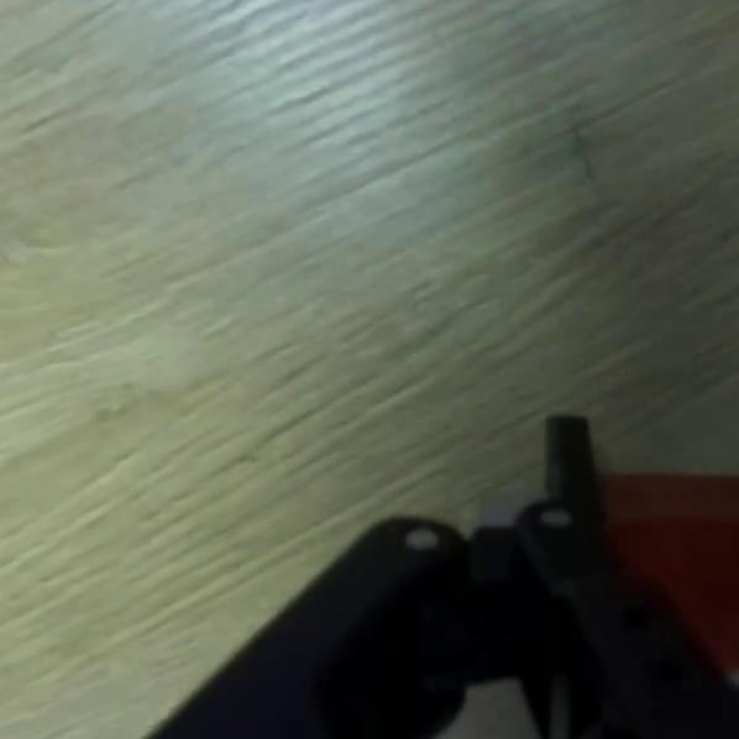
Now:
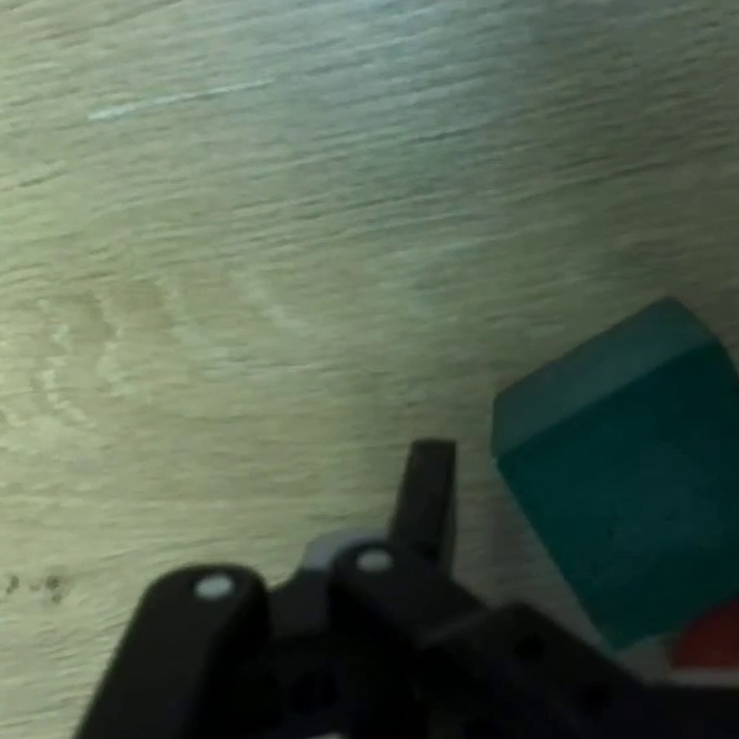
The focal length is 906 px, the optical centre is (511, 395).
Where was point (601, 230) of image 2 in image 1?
out of view
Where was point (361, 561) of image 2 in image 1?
on the gripper
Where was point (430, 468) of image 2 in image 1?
on the gripper
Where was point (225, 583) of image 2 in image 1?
on the gripper
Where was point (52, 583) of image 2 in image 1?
out of view
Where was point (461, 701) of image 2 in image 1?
on the gripper
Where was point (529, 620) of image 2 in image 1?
on the gripper
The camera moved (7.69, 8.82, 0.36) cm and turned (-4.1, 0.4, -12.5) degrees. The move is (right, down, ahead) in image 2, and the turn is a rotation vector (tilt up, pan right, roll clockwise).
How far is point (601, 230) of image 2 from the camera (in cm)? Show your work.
In image 1: out of view, so can't triangulate
Depth ≈ 21.3 cm
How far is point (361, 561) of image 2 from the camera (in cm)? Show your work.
In image 1: it moves with the camera, so can't triangulate
Depth ≈ 11.4 cm
